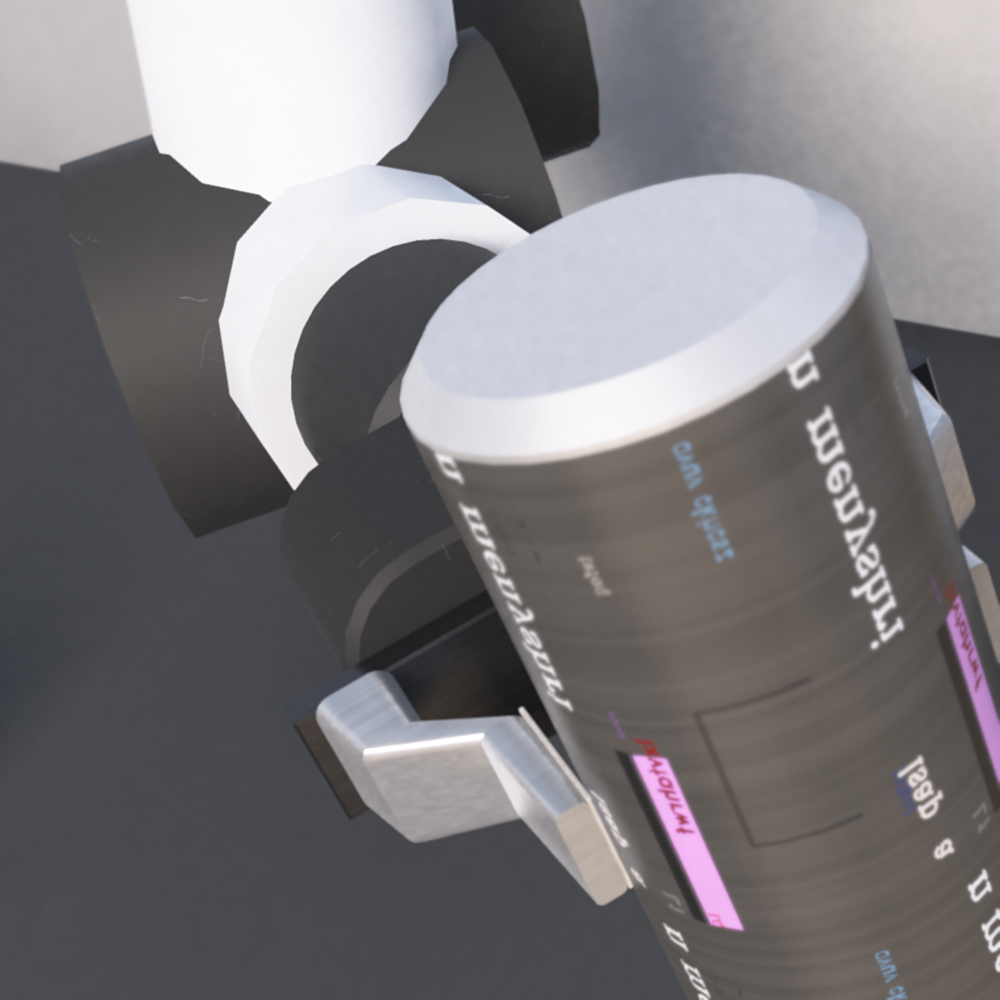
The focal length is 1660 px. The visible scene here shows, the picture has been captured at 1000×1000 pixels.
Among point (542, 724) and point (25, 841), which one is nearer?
point (542, 724)

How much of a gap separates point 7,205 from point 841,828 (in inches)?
39.55

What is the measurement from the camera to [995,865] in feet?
0.64

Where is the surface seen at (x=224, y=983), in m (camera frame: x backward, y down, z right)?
(-0.444, 0.129, -0.074)

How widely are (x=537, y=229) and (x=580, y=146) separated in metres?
0.12

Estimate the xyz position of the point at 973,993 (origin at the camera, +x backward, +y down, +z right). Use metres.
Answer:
(-0.200, 0.059, 0.057)

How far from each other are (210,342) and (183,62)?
0.06m

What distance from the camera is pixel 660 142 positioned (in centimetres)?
69.3

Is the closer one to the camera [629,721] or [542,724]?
[629,721]

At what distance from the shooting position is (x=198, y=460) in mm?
367

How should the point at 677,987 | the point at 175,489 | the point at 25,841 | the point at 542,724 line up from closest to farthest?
the point at 542,724
the point at 175,489
the point at 677,987
the point at 25,841

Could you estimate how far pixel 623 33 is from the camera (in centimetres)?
67.4

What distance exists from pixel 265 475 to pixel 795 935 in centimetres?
21.0

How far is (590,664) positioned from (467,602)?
0.07 meters

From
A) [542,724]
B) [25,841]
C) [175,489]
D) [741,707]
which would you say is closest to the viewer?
[741,707]

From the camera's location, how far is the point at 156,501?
27.01 inches

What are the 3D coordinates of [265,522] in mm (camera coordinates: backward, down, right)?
(-647, 9, -91)

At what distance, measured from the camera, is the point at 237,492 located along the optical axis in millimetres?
378

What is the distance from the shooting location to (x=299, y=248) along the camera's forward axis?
0.33 metres

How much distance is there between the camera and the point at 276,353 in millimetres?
330

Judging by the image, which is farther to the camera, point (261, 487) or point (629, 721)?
point (261, 487)

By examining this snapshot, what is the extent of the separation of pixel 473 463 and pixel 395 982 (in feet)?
0.96

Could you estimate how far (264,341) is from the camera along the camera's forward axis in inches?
12.91
